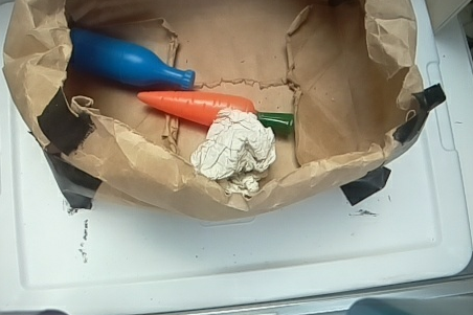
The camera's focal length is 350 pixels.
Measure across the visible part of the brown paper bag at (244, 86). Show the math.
Actual span ~ 23.7 cm
Edges: (9, 86), (421, 86)
Span in the image = 421 - 9 = 412 px
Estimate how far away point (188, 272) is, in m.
0.288
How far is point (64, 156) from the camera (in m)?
0.192
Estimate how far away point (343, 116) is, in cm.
29.4
